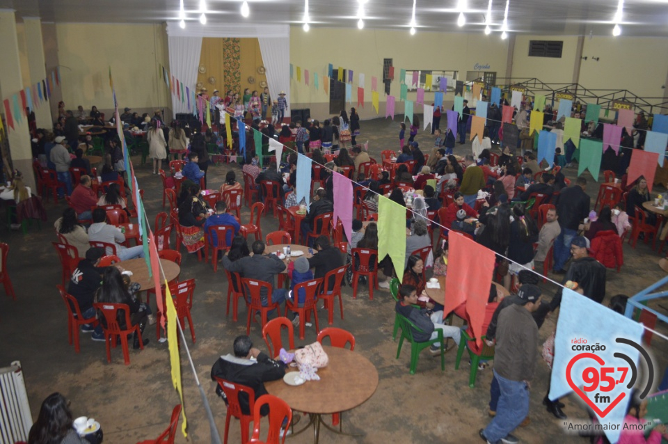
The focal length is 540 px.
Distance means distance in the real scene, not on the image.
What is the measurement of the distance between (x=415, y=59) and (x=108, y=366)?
2068 cm

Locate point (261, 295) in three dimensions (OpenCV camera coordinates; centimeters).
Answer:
(-89, 90, 669)

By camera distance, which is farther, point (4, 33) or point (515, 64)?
point (515, 64)

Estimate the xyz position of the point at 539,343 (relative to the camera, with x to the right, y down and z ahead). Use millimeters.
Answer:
(2610, 1541, 6895)

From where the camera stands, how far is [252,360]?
15.6 ft

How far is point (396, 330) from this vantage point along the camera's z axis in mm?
6773

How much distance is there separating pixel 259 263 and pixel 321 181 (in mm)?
5919

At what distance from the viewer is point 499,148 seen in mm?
18016

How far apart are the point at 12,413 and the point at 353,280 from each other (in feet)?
14.9

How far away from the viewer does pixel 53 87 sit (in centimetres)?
1811

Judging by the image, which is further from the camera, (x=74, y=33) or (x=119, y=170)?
(x=74, y=33)

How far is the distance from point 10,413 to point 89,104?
16.9 metres

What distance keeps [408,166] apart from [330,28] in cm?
1096

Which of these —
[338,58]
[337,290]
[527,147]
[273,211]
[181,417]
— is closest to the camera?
[181,417]

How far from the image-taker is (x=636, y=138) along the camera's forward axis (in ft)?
50.4

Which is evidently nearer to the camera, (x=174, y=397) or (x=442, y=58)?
(x=174, y=397)

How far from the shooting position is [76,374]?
238 inches

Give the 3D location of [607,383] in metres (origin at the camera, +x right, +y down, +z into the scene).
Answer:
(1.70, 1.01, 3.39)

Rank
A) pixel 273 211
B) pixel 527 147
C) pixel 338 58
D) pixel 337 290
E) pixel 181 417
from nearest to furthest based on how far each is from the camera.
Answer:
pixel 181 417
pixel 337 290
pixel 273 211
pixel 527 147
pixel 338 58

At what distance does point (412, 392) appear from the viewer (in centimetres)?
586

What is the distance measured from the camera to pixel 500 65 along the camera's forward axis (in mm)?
25594

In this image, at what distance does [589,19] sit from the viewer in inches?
453

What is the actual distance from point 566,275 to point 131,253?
18.8ft
